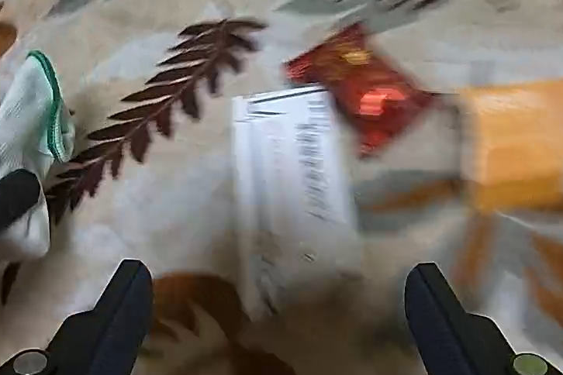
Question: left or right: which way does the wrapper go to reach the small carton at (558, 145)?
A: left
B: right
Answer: B: right

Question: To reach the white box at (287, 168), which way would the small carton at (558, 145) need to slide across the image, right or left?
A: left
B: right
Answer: A: left

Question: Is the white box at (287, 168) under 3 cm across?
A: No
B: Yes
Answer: A: No

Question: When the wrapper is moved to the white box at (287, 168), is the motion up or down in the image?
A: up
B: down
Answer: B: down

